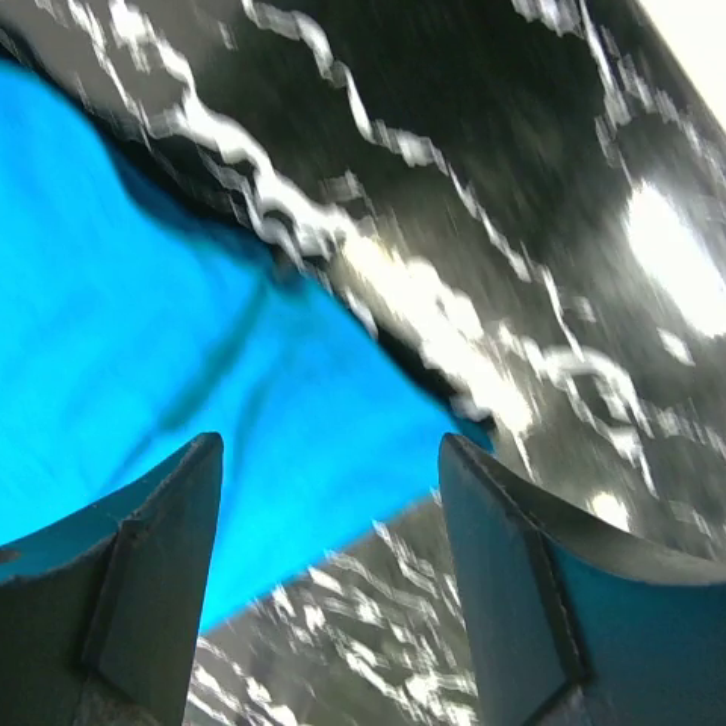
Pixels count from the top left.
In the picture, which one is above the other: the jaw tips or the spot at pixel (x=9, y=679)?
The jaw tips.
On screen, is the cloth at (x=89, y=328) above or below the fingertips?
Above.
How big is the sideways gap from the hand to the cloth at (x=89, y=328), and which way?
3.7 inches left.
